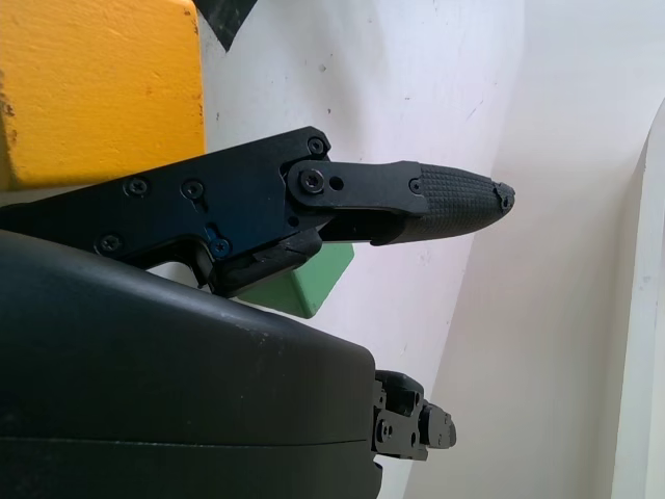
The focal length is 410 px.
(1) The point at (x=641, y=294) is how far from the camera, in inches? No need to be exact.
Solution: Approximately 25 in.
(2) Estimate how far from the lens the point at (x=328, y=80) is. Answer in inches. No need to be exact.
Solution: Approximately 10 in.
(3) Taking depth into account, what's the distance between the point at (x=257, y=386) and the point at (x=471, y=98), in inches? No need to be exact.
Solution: Approximately 23 in.
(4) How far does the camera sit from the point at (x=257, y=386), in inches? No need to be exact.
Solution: Approximately 3 in.
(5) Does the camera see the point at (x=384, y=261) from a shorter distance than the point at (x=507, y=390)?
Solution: Yes.
